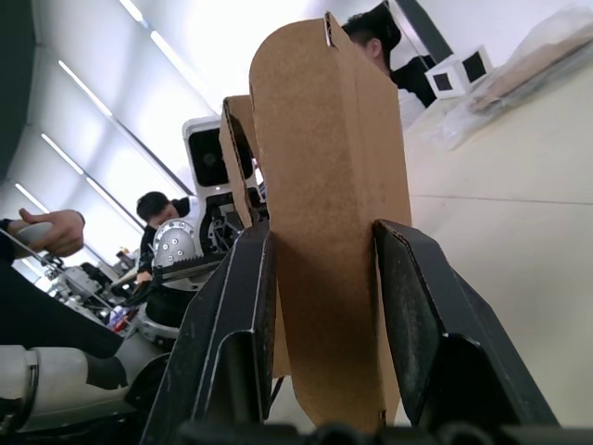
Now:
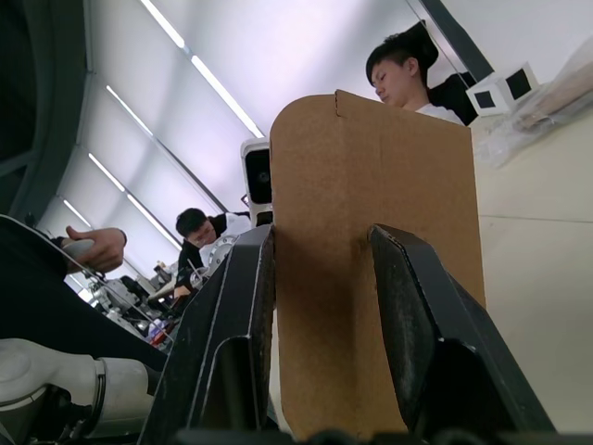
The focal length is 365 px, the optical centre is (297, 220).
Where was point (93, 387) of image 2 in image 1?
[23, 378]
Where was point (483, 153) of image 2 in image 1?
[438, 135]
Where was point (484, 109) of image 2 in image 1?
[441, 92]
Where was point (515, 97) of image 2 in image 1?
[471, 80]
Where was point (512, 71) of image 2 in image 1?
[469, 54]
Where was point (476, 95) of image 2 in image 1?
[435, 77]
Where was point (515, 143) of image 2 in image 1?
[468, 125]
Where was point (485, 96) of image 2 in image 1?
[443, 79]
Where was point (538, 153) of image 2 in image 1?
[489, 135]
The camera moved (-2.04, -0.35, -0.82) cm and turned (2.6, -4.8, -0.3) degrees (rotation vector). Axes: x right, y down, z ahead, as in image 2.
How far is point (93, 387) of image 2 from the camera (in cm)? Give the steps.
In image 1: (23, 378)
Lens distortion: small
Without the rotation = (23, 378) rotated by (-2.6, 4.8, 0.3) degrees = (62, 387)
Disparity in x = 62 − 93 = -31 px
Pixels from centre = 62 − 297 = -235 px
Depth = (focal length × move right − pixels from centre × move ahead) / disparity = (365 × (-2.04) − (-235) × (-0.82)) / (-31) = (-744.6 − 192.7) / (-31) = -937.3 / (-31) = 30.2 cm
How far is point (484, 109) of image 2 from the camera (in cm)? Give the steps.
In image 1: (441, 92)
Lens distortion: small
Without the rotation = (441, 92) rotated by (-2.6, 4.8, 0.3) degrees = (476, 107)
Disparity in x = 476 − 484 = -8 px, too small to triangulate
Estimated depth ≈ 77.6 cm
